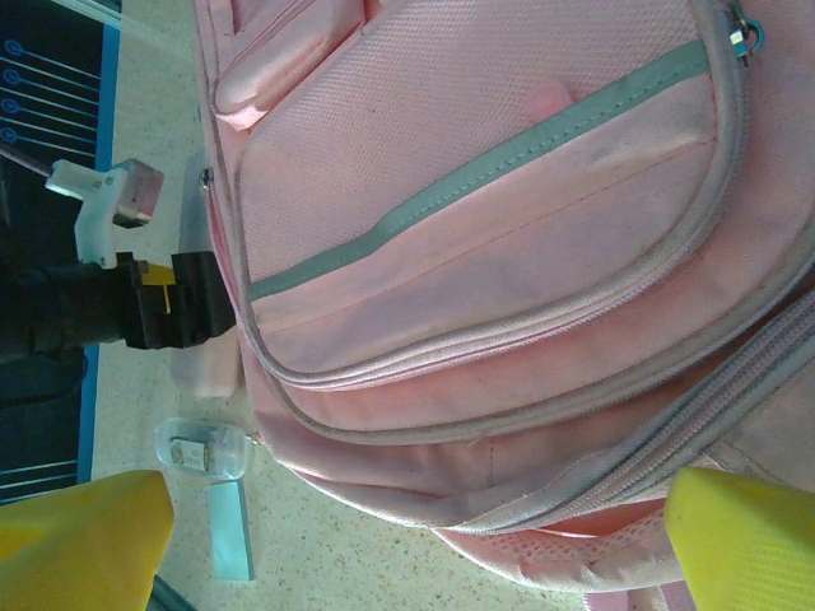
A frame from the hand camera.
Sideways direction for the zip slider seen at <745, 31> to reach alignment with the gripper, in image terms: left.
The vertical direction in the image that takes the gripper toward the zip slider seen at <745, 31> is up.
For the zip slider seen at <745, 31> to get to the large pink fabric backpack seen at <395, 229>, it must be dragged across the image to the left.
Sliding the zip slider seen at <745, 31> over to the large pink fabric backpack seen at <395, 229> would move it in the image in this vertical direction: down.
